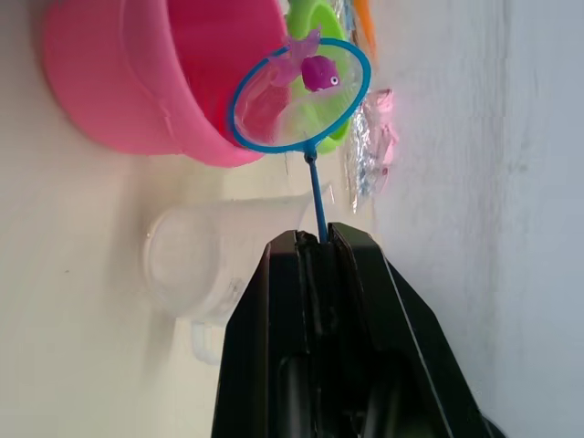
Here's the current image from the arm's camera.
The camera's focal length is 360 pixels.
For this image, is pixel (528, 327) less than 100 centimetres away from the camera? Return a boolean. true
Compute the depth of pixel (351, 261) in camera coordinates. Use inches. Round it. 3 inches
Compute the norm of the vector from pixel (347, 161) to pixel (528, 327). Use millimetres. 490 millimetres
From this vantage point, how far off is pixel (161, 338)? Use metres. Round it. 0.22 metres
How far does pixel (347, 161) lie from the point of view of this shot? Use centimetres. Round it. 54 centimetres
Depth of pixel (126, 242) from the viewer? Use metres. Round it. 0.20 metres
